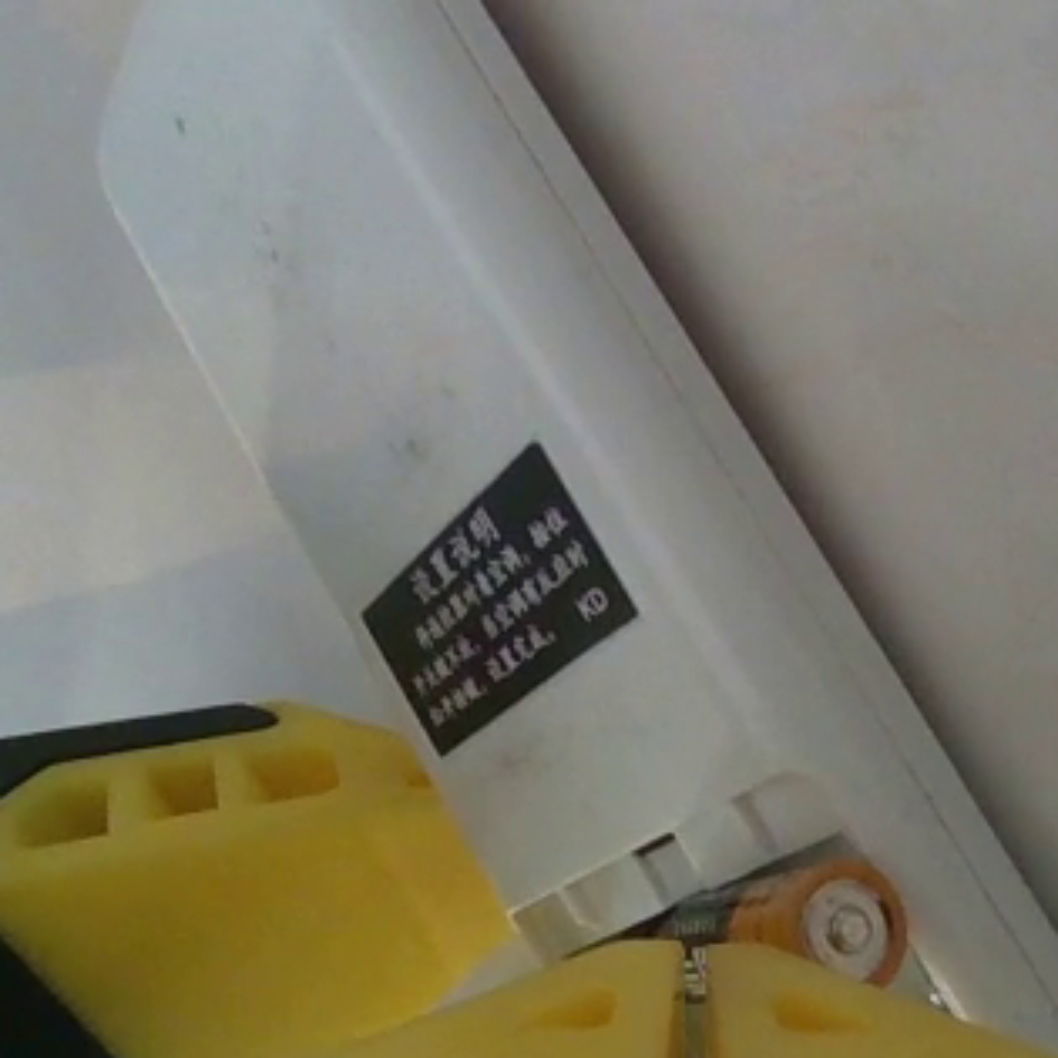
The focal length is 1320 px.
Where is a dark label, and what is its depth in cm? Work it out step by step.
Position in the image: (508, 596)
Endpoints: (440, 532), (547, 679)
Span in the image = sqrt((547 - 440)^2 + (679 - 532)^2) = 182 px
True span: about 1.7 cm
Distance from the camera = focal length * true span / span in the image = 1320 * 1.7 / 182 = 12.3 cm
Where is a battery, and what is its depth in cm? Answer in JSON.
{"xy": [831, 908], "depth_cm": 10.0}
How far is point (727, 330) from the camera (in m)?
0.118
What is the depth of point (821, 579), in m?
0.106
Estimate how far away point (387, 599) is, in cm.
13.2
